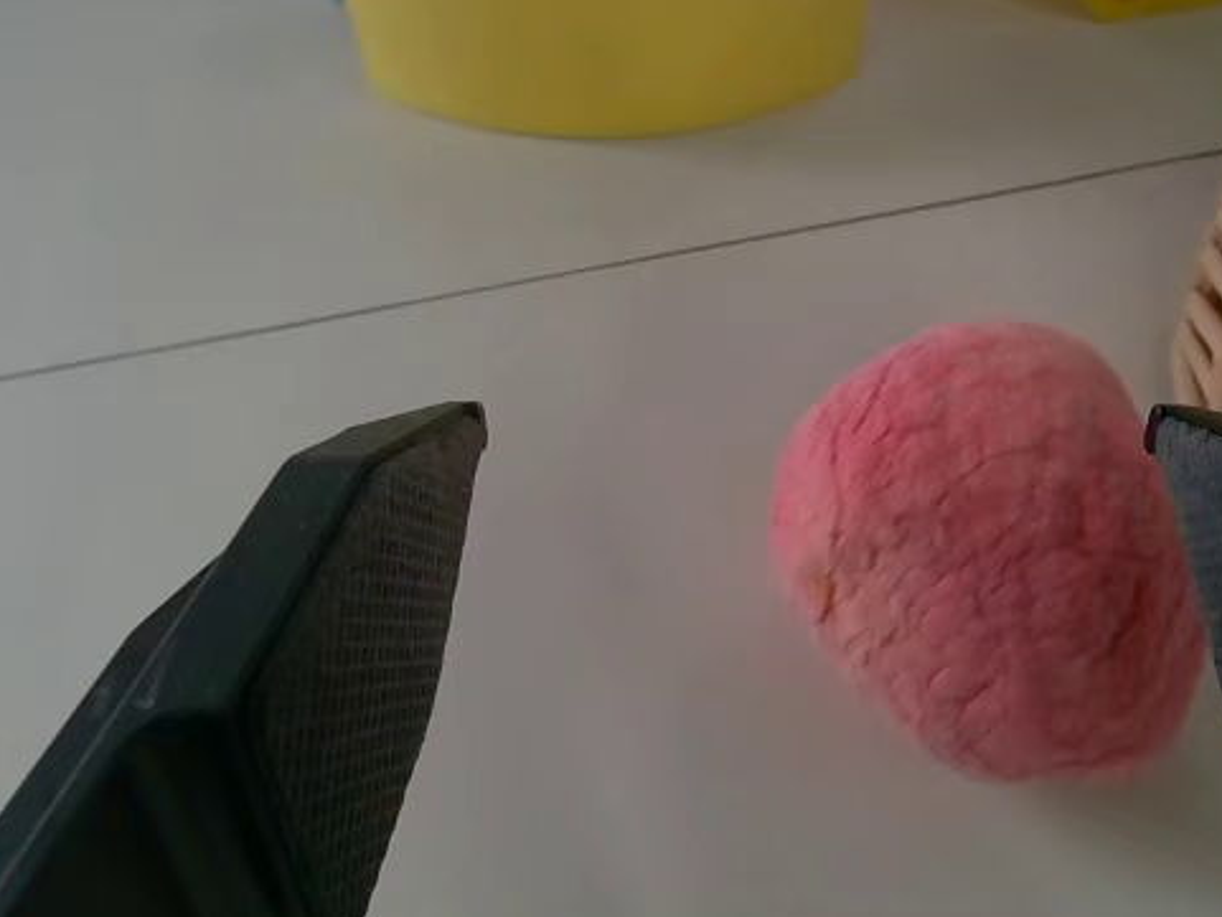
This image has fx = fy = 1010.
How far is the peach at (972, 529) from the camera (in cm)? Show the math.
Physical size: about 6.0 cm
Opposite edges: (910, 342), (1054, 775)
Size in the image = sqrt((1054 - 910)^2 + (775 - 342)^2) = 456 px
Distance from the camera = focal length * physical size / size in the image = 1010 * 6.0 / 456 = 13.3 cm
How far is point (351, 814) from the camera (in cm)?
7.0
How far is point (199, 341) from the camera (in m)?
0.221
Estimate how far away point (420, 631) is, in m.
0.085
